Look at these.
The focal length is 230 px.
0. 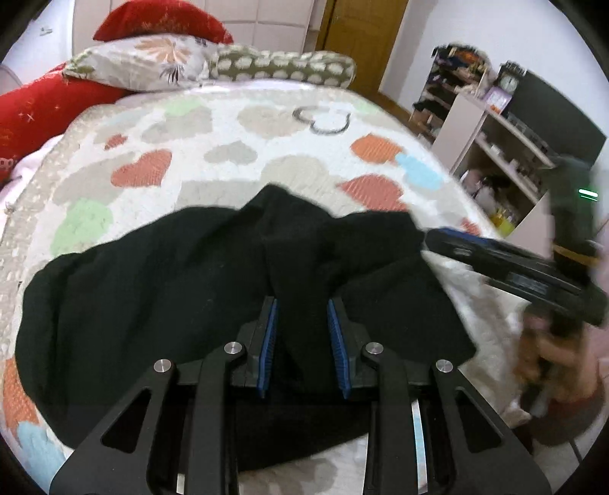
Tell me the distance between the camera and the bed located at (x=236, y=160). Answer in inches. 10.8 in
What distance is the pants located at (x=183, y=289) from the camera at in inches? 5.6 in
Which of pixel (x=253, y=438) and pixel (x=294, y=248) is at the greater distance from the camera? pixel (x=294, y=248)
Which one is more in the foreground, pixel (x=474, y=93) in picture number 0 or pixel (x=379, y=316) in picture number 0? pixel (x=379, y=316) in picture number 0
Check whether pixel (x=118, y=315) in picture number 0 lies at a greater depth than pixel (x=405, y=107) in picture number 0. no
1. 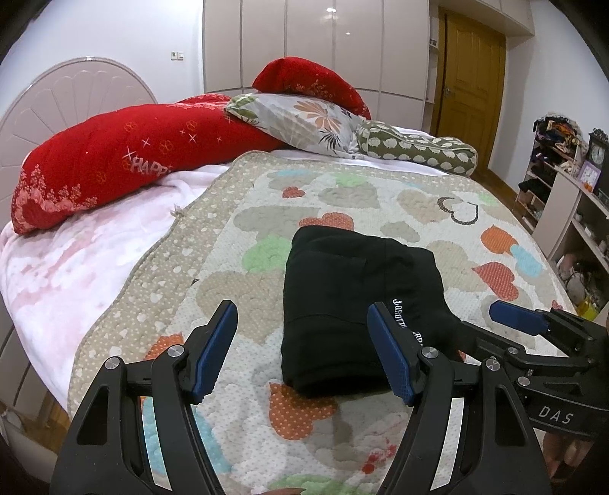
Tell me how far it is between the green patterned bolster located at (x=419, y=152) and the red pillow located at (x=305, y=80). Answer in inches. 17.7 in
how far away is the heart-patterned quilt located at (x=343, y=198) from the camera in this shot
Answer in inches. 18.2 in
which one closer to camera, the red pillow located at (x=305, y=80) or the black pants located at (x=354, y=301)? the black pants
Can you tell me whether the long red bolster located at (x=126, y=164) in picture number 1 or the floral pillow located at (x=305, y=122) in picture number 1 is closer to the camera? the long red bolster
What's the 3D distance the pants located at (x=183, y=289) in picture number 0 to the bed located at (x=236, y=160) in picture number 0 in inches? 7.6 in
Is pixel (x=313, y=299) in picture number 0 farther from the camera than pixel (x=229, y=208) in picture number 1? no
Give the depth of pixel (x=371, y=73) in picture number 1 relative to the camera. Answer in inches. 61.3 in
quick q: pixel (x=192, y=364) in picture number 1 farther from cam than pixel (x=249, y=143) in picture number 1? no
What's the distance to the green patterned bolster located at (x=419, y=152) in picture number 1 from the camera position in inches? 24.9 in
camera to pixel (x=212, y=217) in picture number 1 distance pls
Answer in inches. 15.7 in
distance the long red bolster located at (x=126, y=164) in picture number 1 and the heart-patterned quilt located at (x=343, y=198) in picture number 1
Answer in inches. 21.5 in
